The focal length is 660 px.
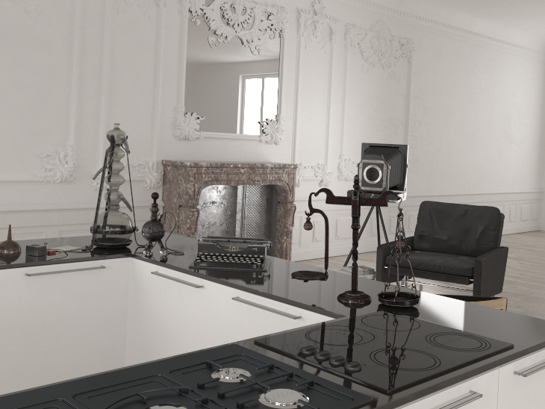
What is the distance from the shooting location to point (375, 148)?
702 centimetres

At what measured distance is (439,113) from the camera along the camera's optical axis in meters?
10.2

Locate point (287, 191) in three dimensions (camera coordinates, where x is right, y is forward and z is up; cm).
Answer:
(17, 750, 15)

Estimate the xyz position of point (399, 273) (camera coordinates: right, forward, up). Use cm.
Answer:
(114, 591, -61)

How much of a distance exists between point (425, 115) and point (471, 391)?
28.0ft

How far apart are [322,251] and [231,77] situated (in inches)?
104

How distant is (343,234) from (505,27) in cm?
513

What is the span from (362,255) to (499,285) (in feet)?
10.0

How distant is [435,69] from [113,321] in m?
7.87

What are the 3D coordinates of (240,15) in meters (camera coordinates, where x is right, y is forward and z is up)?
(-0.37, 7.35, 2.14)

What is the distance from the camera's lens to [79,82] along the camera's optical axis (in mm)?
6198

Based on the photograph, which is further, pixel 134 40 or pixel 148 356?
pixel 134 40

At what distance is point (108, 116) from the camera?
6.44 meters

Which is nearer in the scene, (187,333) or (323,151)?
(187,333)

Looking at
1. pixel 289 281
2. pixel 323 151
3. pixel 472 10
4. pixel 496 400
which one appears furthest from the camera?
pixel 472 10

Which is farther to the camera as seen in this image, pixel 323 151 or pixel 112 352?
pixel 323 151

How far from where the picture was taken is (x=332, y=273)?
308 centimetres

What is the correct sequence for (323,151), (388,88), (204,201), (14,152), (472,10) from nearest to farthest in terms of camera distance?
(14,152), (204,201), (323,151), (388,88), (472,10)

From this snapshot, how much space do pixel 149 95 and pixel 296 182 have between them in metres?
2.28

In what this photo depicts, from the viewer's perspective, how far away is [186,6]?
269 inches

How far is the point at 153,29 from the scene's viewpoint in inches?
262

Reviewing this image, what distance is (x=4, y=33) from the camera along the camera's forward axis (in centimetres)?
570

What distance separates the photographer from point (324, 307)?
95.8 inches
